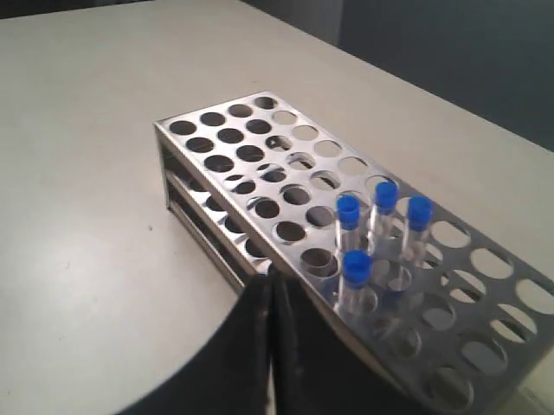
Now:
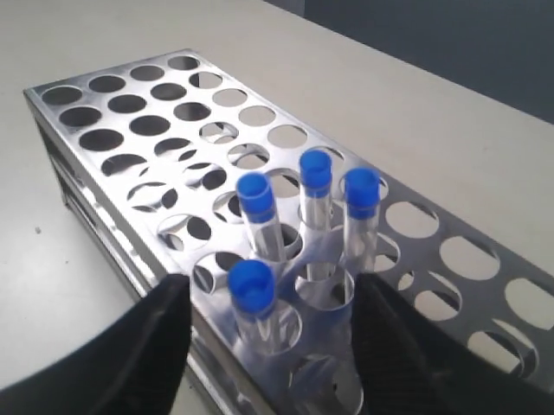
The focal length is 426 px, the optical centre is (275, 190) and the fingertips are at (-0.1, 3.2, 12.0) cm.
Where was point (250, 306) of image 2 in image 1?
[354, 278]
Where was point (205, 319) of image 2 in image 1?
[313, 290]
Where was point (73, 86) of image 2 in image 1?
[189, 120]
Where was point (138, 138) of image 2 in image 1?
[244, 163]
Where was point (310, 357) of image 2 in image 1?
[384, 319]
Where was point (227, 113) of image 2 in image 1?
[305, 145]
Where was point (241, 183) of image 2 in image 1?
[339, 202]
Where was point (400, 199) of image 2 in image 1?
[441, 218]
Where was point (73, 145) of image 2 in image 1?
[200, 167]
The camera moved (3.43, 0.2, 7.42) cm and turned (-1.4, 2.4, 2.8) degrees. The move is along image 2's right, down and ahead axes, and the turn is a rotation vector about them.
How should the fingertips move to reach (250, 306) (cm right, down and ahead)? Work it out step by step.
In image 1: (354, 278)
Lens distortion: small
With the camera's turn undone = (354, 278) rotated by (1.4, -2.4, -2.8) degrees = (339, 263)
Shift in x = 339 − 250 = 89 px
Pixels from centre = 339 − 275 = 64 px
Depth = (focal length × move right − pixels from centre × move ahead) / shift = (426 × 3.43 − 64 × 7.42) / 89 = (1461.18 − 474.88) / 89 = 986.3 / 89 = 11.1 cm
Right of the camera = (x − centre x) × depth / focal length = (250 − 275) × 11.1 / 426 = -0.7 cm
Down from the camera = (y − centre y) × depth / focal length = (306 − 190) × 11.1 / 426 = 3.0 cm
From the fingertips = (right, down, depth) − fingertips = (-0.7, 3.0, 11.1) − (-0.1, 3.2, 12.0) = (-0.6, -0.2, -0.9) cm
Between the fingers? yes
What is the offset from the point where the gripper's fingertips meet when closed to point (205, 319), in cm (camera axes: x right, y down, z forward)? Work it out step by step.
In image 1: (313, 290)
Lens distortion: small
With the camera's turn undone = (313, 290) rotated by (1.4, -2.4, -2.8) degrees = (299, 277)
Shift in x = 299 − 205 = 94 px
Pixels from centre = 299 − 275 = 24 px
Depth = (focal length × move right − pixels from centre × move ahead) / shift = (426 × 3.43 − 24 × 7.42) / 94 = (1461.18 − 178.08) / 94 = 1283.1 / 94 = 13.6 cm
Right of the camera = (x − centre x) × depth / focal length = (205 − 275) × 13.6 / 426 = -2.2 cm
Down from the camera = (y − centre y) × depth / focal length = (319 − 190) × 13.6 / 426 = 4.1 cm
From the fingertips = (right, down, depth) − fingertips = (-2.2, 4.1, 13.6) − (-0.1, 3.2, 12.0) = (-2.1, 0.9, 1.6) cm
Between the fingers? maybe
